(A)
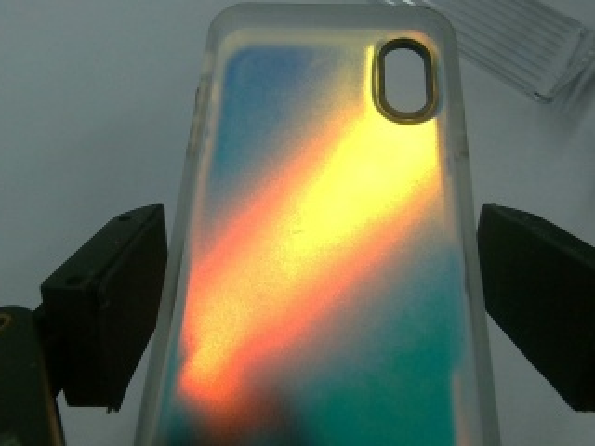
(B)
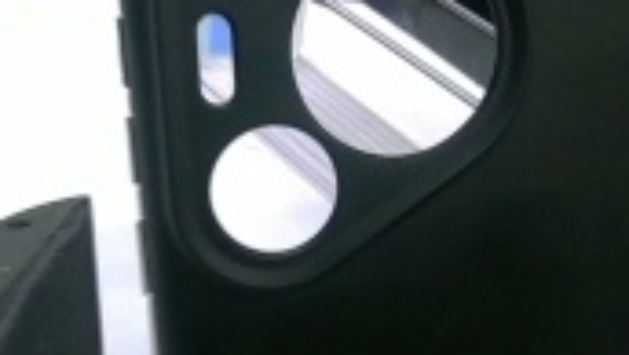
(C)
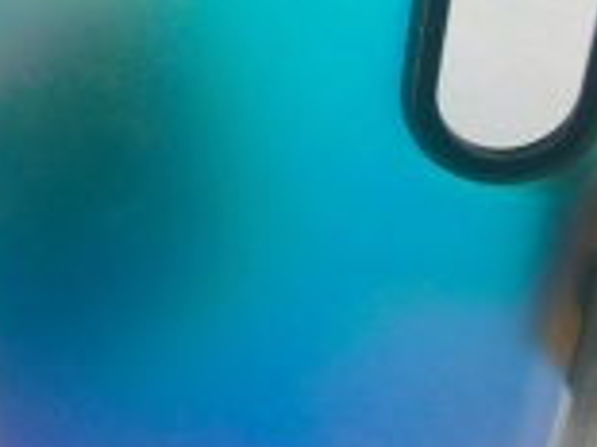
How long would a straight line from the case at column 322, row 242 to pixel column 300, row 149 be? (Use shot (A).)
Roughly 2.3 cm

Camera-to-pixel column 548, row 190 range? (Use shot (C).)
Roughly 8.0 cm

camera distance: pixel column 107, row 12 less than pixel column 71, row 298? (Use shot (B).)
Nope

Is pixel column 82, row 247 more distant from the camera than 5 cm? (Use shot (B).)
Yep

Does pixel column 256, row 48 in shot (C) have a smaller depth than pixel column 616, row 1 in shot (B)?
Yep

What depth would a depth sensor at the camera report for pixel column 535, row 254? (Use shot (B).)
Roughly 10.9 cm

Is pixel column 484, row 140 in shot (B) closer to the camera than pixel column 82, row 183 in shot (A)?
Yep

